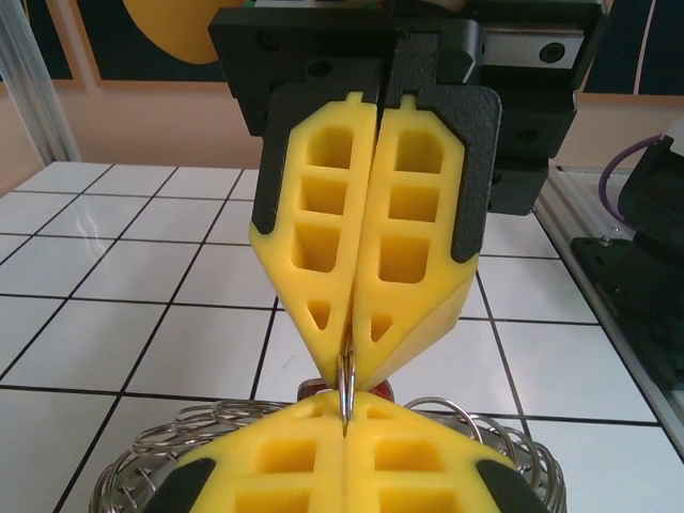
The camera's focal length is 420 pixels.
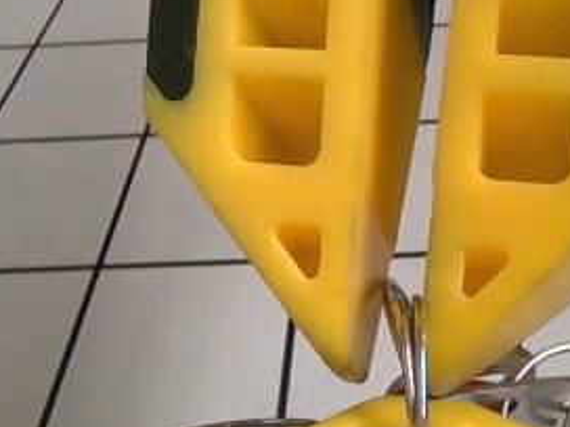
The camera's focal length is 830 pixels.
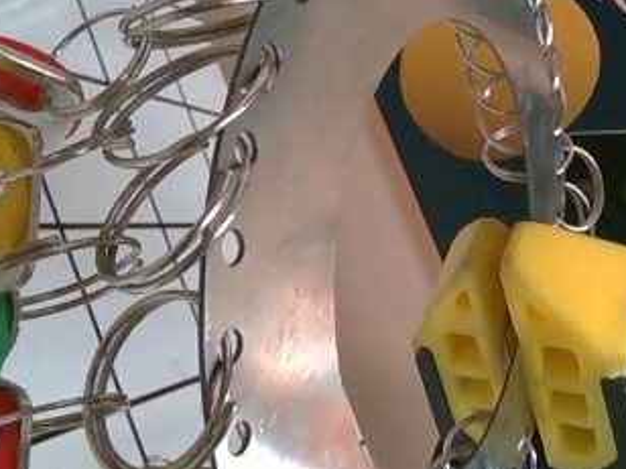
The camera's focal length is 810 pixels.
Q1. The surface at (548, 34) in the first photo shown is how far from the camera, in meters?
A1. Approximately 0.109 m

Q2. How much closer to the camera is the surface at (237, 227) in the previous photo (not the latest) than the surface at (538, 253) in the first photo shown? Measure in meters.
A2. 0.377 m

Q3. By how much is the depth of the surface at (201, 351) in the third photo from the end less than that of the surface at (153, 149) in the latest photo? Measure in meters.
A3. 0.215 m

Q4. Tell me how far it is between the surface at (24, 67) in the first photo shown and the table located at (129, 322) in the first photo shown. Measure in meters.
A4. Approximately 0.479 m

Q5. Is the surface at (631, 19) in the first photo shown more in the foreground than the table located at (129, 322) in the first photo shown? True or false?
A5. False

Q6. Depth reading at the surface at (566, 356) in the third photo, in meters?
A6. Approximately 0.179 m

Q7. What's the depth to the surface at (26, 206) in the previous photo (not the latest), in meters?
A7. Approximately 0.472 m

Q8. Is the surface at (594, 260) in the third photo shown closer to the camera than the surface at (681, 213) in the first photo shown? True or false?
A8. True

